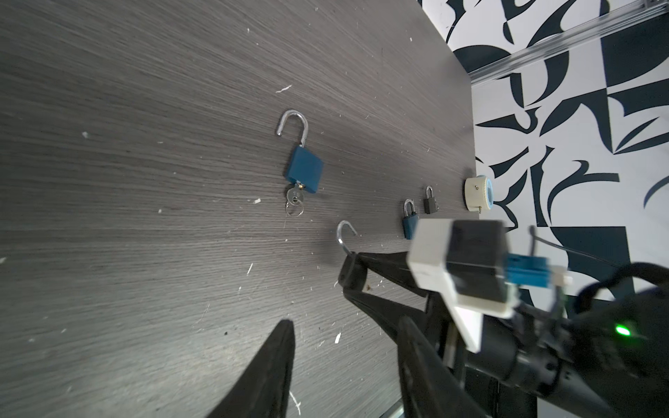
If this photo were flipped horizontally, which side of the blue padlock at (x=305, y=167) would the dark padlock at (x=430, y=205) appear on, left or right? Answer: Left
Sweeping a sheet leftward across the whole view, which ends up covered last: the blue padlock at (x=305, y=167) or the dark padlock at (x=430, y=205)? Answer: The blue padlock
